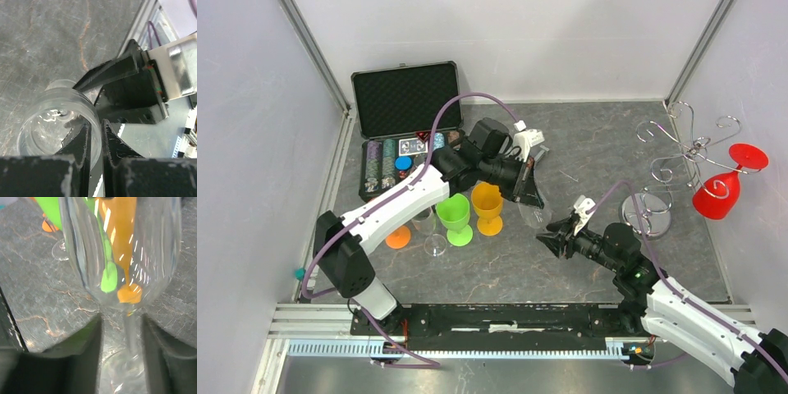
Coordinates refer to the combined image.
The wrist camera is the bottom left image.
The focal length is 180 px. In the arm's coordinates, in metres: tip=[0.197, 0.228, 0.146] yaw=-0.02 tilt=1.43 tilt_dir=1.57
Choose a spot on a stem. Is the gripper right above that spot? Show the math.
Stem: at (131, 334)
Spot straight below the gripper: (138, 354)
Error right in the picture ≈ -0.010 m
Error up in the picture ≈ 0.031 m
Picture right, in the arm's axes = (cos(yaw), sin(yaw)) = (cos(-0.02), sin(-0.02)) = (1.000, -0.020)
Picture up, in the arm's axes = (-sin(yaw), cos(yaw)) = (0.020, 1.000)
Move = error right × picture right + error up × picture up = -0.010 × (1.000, -0.020) + 0.031 × (0.020, 1.000) = (-0.009, 0.031) m
New position = tip + move = (0.197, 0.228) + (-0.009, 0.031) = (0.188, 0.259) m
Length of the move = √((-0.009)² + 0.031²) = 0.032 m
Lined up (within 0.02 m)? 0.032 ≥ 0.02, so no
